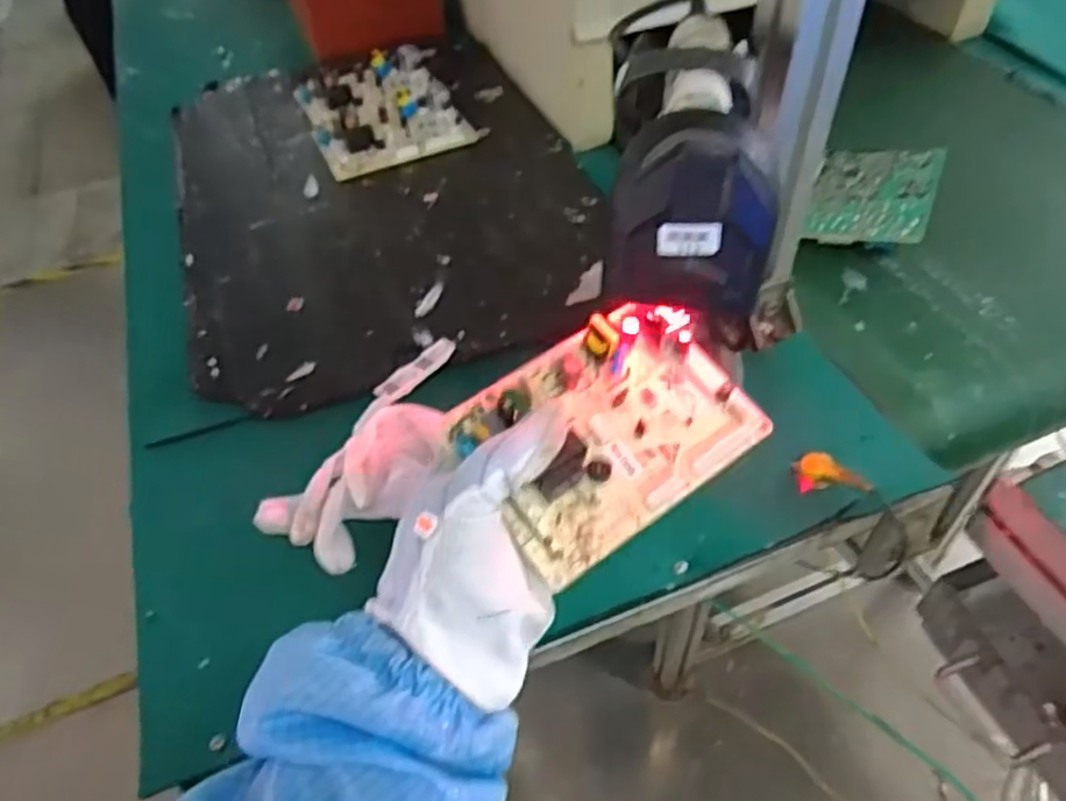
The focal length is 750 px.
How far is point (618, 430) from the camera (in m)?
0.354
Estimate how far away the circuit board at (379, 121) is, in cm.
76.5
